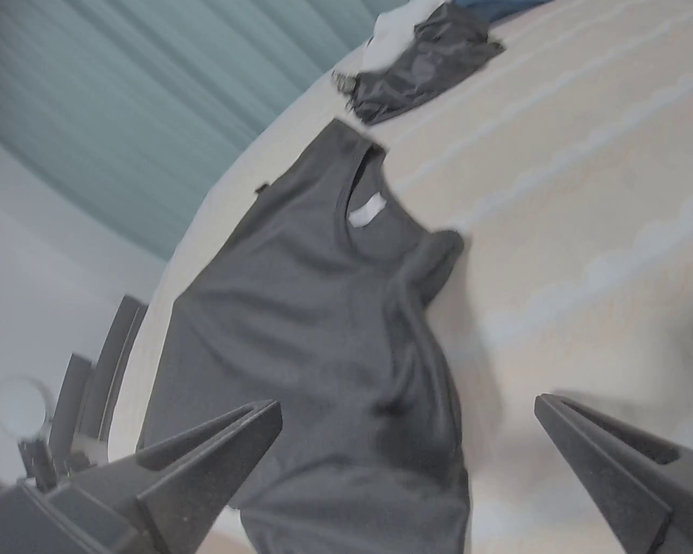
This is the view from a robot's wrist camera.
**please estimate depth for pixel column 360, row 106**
13.3 inches

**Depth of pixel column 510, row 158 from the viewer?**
6.1 inches

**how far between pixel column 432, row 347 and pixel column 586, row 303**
2.9 inches

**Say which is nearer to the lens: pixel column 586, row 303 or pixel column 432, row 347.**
pixel column 586, row 303

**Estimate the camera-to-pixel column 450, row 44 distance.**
8.9 inches

